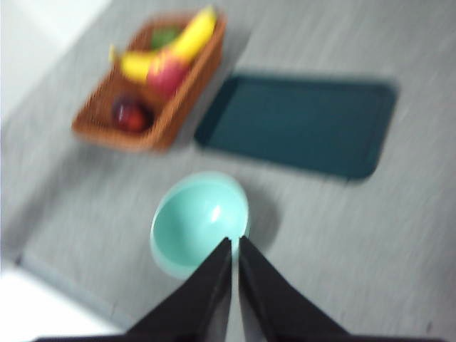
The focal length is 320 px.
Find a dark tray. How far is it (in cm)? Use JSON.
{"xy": [325, 126], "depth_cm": 42.9}
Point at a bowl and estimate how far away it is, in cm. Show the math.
Position in the image: (203, 209)
Endpoints: (150, 245), (246, 197)
Size in pixels = √((246 − 150)² + (245 − 197)²) = 107 px
Physical size ≈ 12.8 cm
Distance = focal length × physical size ÷ size in pixels = 320 × 12.8 ÷ 107 = 38.3 cm
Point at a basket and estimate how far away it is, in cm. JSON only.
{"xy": [92, 125], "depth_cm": 56.4}
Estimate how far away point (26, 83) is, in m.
0.77
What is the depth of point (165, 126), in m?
0.47
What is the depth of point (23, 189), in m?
0.59
